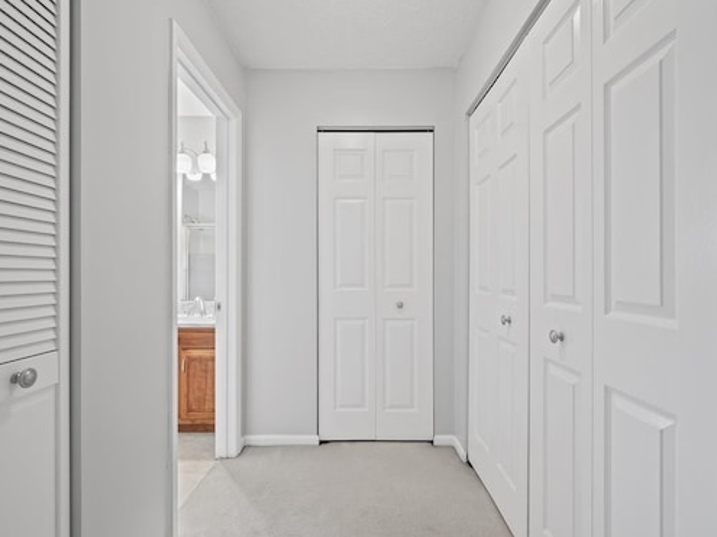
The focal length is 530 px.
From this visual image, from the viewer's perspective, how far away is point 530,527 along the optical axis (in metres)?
2.04

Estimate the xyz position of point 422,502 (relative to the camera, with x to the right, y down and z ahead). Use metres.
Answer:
(0.32, 1.17, 2.64)

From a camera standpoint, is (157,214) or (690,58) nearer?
(690,58)

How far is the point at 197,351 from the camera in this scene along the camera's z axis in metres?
3.85

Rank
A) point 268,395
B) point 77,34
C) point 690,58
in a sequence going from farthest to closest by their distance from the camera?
point 268,395, point 77,34, point 690,58

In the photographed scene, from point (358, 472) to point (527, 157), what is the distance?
2.00 metres

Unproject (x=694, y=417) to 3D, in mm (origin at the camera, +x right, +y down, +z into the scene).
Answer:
(649, 288, 1026)

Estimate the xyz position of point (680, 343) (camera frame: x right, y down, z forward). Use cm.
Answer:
(65, 15, 108)

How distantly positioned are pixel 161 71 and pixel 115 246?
79cm

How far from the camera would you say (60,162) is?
1366 mm

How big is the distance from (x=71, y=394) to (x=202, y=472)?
1.85 m

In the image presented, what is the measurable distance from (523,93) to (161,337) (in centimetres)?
174

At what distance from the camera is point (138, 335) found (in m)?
1.83

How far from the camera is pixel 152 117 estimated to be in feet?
6.47

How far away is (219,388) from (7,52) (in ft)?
8.31

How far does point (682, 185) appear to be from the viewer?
108cm

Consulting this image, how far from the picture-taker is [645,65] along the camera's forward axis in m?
1.23

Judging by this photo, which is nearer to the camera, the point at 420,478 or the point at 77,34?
the point at 77,34

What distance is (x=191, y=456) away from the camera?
3.37 meters

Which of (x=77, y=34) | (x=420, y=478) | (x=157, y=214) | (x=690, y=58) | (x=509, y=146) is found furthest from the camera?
(x=420, y=478)

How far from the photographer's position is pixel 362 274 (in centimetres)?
365

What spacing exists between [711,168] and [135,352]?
1.70 metres
